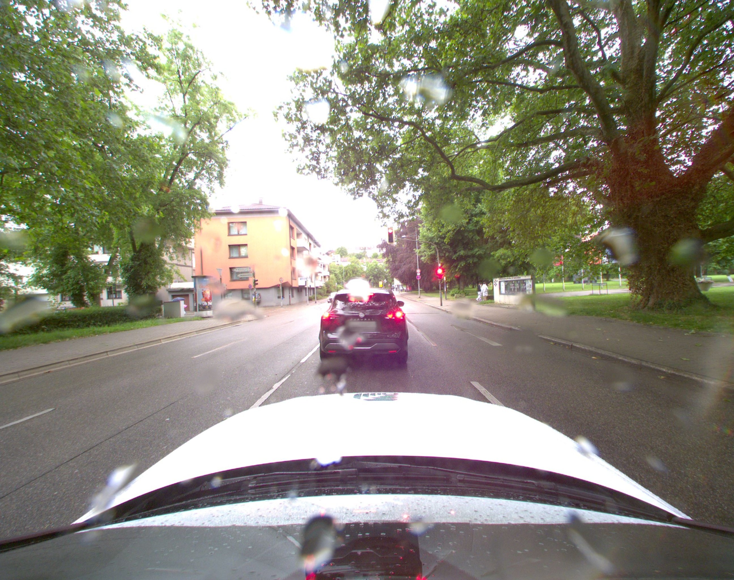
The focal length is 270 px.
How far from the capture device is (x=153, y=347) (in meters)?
9.45

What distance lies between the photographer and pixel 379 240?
67.4m

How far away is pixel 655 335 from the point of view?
680 cm

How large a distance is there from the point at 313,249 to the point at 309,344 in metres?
49.2

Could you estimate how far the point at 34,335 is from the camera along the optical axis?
402 inches

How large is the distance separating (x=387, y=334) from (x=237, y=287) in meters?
33.1

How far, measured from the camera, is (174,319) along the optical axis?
17.0 meters

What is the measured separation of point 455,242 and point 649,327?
2637 cm

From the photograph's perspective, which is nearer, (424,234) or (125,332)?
(125,332)

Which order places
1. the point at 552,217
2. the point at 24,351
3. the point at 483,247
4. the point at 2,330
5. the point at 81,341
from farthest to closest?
the point at 483,247 → the point at 552,217 → the point at 2,330 → the point at 81,341 → the point at 24,351

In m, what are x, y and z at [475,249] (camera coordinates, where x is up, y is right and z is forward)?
(4.45, 11.88, 31.48)

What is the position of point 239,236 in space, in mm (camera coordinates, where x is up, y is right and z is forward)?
(6243, -16297, 33704)

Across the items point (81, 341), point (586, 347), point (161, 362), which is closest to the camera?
point (586, 347)

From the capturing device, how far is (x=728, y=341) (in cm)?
572

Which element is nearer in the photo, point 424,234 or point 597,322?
point 597,322

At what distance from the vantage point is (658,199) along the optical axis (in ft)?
30.5

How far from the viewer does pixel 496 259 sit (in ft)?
93.1

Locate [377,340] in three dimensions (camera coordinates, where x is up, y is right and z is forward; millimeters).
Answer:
(-979, 105, 5197)

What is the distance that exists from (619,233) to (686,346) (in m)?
4.71

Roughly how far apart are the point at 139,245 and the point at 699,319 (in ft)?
82.8

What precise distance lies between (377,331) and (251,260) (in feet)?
106

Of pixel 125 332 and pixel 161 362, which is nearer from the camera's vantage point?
pixel 161 362

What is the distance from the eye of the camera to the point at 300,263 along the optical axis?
130 ft
